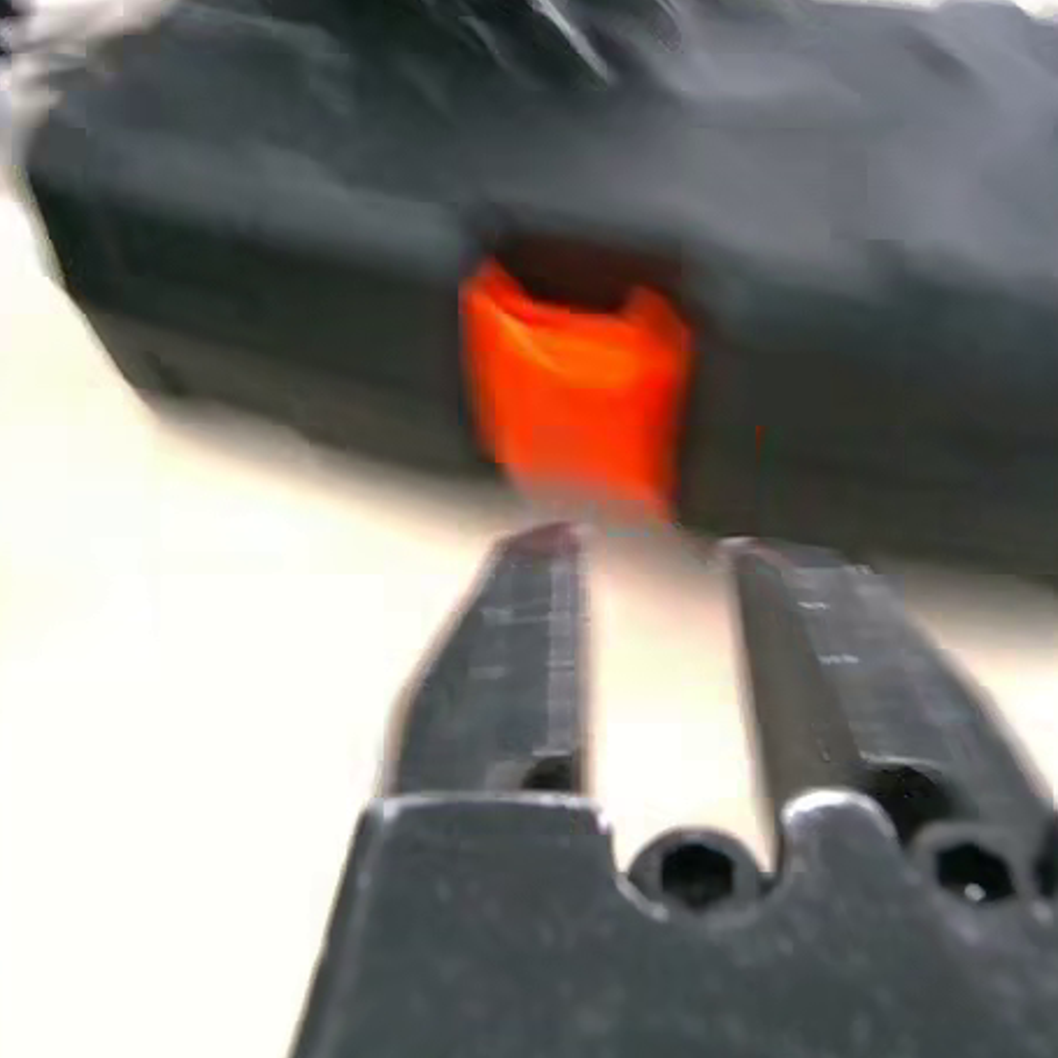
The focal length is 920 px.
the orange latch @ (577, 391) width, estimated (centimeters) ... 3.5
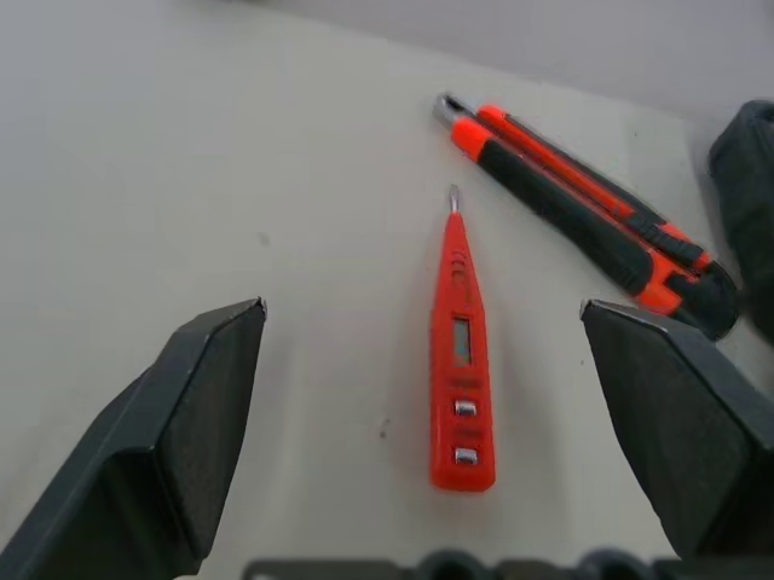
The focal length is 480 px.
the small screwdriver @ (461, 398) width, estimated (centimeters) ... 1.6
